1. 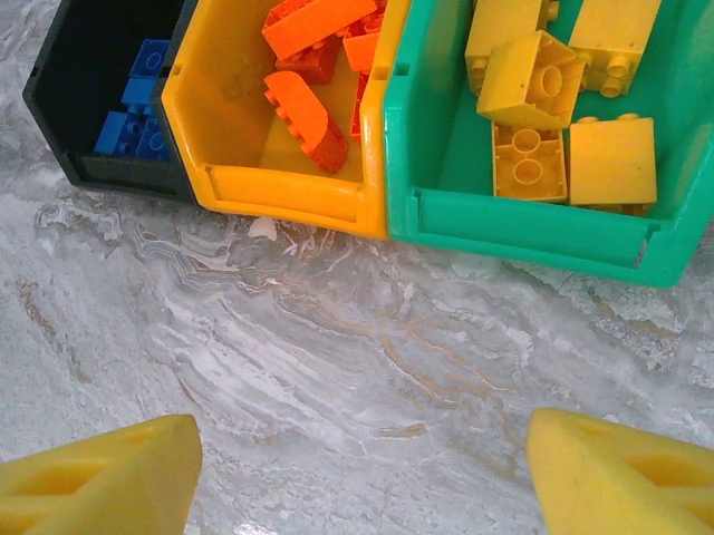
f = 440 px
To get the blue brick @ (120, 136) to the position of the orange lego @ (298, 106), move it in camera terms 0.130 m right, 0.001 m up and 0.051 m back.
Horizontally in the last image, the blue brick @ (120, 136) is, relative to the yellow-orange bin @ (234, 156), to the left.
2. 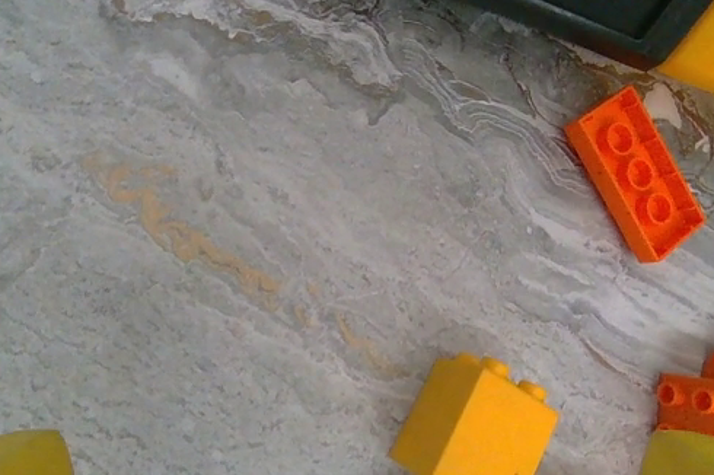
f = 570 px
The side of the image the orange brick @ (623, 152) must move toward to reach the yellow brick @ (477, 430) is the left.
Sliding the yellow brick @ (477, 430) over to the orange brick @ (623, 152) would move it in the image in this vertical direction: up.
